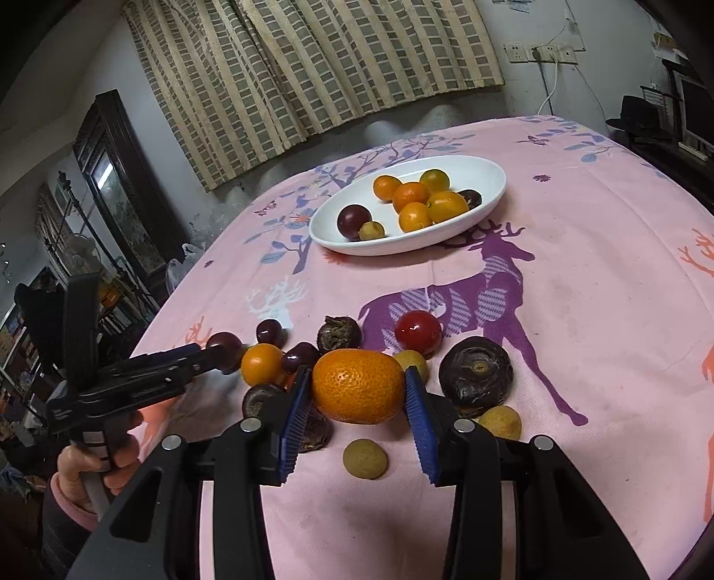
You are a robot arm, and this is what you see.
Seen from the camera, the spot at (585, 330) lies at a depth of 134 millimeters.
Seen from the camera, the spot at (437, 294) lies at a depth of 215 millimeters.
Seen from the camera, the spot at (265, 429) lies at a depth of 74 millimeters.
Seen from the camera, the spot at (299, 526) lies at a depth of 118 millimeters.
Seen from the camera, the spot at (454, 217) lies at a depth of 233 millimeters.
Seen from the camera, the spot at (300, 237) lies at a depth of 410 millimeters.
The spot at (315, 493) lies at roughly 133 millimeters from the camera.
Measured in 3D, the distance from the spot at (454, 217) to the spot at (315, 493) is 244 millimeters.
